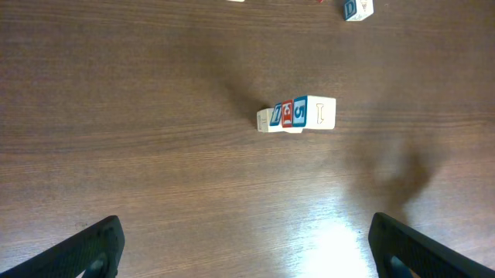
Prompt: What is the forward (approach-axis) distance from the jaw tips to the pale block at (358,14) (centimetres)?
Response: 36.2

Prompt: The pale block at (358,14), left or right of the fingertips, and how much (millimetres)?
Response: right 171

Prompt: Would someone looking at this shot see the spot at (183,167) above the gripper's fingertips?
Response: yes

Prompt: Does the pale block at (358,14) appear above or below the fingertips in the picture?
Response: above

